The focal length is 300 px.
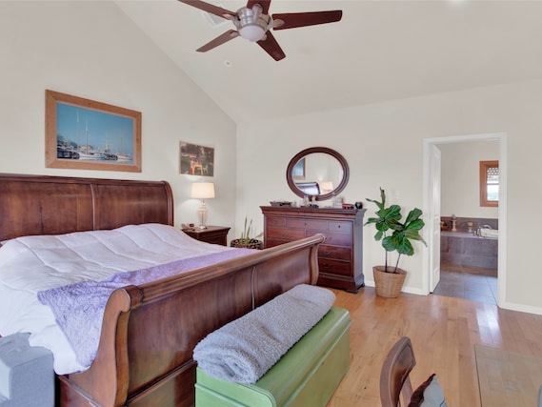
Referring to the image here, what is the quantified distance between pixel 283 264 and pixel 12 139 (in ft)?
8.75

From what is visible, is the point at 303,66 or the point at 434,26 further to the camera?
the point at 303,66

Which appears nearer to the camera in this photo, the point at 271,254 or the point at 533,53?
the point at 271,254

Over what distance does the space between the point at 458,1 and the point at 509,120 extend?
5.22ft

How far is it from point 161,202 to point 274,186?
1979 millimetres

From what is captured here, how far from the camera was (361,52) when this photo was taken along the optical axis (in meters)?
3.48

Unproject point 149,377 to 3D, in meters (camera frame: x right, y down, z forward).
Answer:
(-0.58, 0.82, 1.42)

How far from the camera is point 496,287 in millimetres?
4403

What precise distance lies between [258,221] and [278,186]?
0.73 m

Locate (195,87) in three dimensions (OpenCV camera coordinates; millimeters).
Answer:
(-1142, -1756, 4556)

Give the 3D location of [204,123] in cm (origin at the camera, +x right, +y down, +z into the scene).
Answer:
(-105, -126, 474)

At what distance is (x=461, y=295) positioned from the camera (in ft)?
13.2

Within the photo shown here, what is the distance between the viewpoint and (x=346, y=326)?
2.14 metres

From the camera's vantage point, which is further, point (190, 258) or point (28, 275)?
point (190, 258)

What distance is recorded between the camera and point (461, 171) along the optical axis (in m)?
6.38

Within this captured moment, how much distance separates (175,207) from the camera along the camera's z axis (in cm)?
425

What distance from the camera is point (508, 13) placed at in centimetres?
277

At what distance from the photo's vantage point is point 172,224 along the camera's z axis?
154 inches

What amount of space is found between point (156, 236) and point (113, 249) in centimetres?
50

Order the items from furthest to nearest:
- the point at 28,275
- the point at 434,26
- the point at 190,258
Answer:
the point at 434,26 → the point at 190,258 → the point at 28,275

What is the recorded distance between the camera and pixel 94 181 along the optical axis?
317cm

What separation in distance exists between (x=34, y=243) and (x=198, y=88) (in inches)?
125

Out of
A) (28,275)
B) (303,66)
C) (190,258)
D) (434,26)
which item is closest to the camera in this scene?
(28,275)
